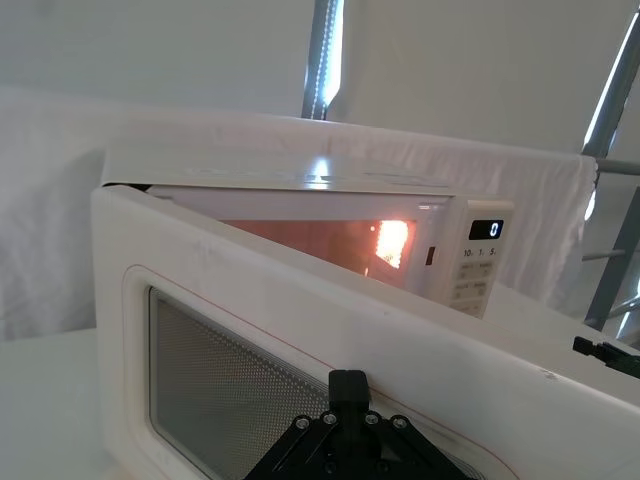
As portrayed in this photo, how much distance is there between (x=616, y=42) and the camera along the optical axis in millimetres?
1524

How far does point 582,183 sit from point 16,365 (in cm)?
140.7

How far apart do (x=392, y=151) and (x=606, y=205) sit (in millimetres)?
1240

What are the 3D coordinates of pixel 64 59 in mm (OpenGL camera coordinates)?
(-434, 302, -656)

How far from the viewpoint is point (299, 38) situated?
33.97 inches

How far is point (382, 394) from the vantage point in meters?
0.169

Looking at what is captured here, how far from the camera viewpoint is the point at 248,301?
7.67 inches

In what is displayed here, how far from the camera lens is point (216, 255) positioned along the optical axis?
0.203 metres

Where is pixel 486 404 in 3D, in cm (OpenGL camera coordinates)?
(6.2, -6.3, -15.1)

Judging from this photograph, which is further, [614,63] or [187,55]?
[614,63]

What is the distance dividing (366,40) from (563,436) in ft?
3.183

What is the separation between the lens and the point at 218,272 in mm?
204

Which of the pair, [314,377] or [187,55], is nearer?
[314,377]

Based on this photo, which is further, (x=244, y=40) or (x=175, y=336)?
(x=244, y=40)

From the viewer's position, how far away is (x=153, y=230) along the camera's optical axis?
0.757ft

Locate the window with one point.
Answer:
[219,391]

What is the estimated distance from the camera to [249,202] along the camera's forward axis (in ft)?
1.046

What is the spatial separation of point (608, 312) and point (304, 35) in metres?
1.787
